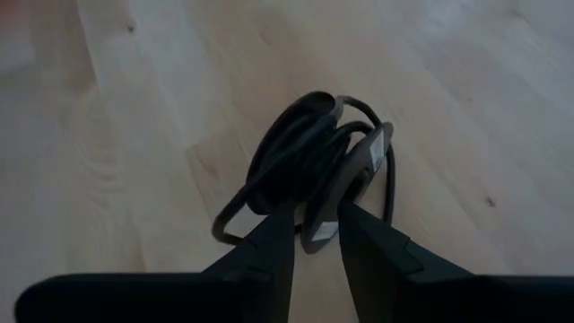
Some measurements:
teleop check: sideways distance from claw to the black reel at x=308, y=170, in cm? left: 0.3
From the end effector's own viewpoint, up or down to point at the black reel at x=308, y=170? up
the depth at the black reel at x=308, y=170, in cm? 11.5
